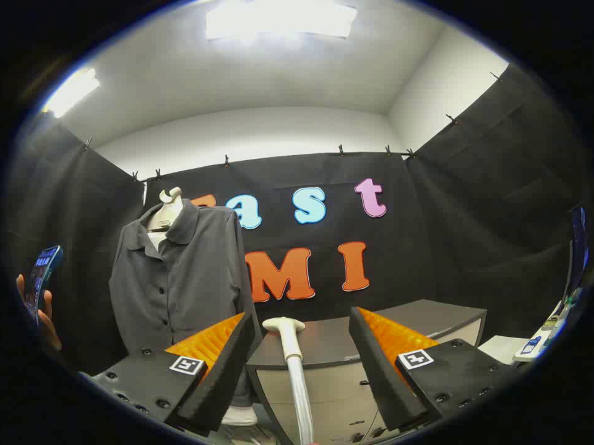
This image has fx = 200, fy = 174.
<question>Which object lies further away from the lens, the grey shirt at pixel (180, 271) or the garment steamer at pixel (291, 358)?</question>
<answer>The grey shirt</answer>
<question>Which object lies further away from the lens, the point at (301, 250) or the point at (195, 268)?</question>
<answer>The point at (301, 250)</answer>
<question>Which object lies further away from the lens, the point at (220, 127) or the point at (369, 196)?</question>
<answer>The point at (220, 127)</answer>
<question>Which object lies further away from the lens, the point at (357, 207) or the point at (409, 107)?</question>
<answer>The point at (409, 107)</answer>
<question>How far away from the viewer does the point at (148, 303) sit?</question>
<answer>0.385m</answer>
